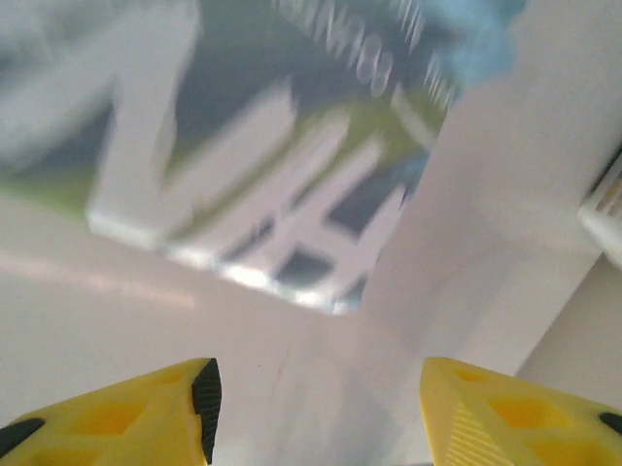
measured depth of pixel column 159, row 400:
7.0 centimeters.
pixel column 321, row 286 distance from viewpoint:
22.6 centimeters.
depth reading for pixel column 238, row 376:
27.1 centimeters.
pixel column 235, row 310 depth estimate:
24.4 centimeters.
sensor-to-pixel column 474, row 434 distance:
6.4 centimeters.
